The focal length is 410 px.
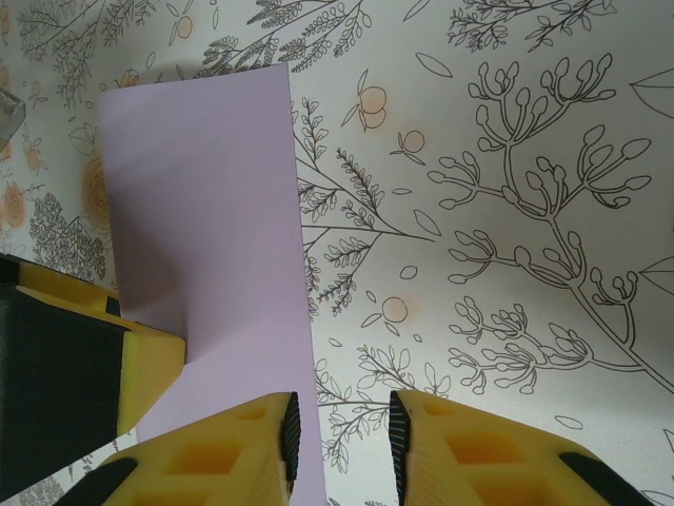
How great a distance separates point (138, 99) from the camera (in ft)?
0.639

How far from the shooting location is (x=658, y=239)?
10.0 cm

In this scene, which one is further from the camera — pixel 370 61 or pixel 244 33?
pixel 244 33

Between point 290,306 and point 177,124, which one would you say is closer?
point 290,306

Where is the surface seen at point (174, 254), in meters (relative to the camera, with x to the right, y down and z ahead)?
(-0.078, 0.001, 0.193)

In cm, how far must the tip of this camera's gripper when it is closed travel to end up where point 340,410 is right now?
6.4

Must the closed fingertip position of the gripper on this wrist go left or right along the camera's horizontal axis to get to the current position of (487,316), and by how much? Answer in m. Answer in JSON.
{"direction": "right", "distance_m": 0.043}

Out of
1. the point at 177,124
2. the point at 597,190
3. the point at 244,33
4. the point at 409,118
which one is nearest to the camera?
the point at 597,190

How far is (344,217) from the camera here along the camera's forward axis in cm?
14.5

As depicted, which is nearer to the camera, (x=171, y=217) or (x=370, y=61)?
(x=370, y=61)

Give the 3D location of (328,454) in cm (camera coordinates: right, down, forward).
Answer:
(-0.5, 7.8, 15.8)

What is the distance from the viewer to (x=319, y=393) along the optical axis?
15.7cm

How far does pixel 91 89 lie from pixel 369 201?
17.5 centimetres

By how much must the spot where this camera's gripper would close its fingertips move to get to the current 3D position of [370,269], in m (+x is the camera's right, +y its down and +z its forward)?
(0.009, -0.030, 0.048)

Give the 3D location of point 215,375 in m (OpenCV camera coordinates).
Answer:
(-0.057, 0.056, 0.186)

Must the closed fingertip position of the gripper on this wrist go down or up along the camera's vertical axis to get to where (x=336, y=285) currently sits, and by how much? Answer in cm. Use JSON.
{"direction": "up", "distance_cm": 2.4}

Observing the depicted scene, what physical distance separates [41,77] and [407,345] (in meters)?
0.259

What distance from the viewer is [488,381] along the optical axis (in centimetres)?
12.4

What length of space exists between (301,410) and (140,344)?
0.066m

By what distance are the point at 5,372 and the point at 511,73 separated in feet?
0.534

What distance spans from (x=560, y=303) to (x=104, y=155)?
0.722 feet

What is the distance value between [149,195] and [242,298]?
0.243 feet

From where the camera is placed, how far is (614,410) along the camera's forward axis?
108 mm

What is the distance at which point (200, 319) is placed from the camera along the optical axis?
7.39 inches

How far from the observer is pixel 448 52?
4.77 inches

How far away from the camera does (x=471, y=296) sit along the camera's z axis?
12.5cm

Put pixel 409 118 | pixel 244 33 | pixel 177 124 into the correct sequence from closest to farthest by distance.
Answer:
pixel 409 118, pixel 244 33, pixel 177 124
